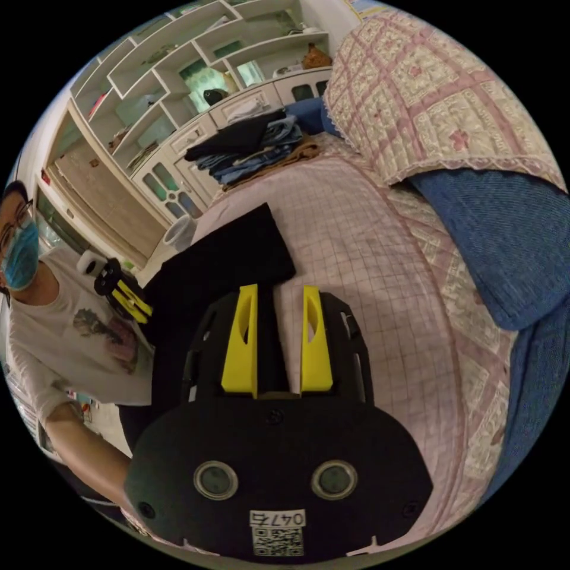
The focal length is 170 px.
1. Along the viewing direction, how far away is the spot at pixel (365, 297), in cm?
Approx. 20.9 cm
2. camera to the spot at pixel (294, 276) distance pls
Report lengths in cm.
Approx. 26.2 cm
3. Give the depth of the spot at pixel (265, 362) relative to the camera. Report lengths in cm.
Approx. 20.3 cm
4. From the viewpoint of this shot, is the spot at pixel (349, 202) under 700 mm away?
Yep
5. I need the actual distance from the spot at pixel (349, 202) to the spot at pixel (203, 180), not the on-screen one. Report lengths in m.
Approx. 1.686 m
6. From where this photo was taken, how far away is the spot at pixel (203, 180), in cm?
Approx. 137.6 cm
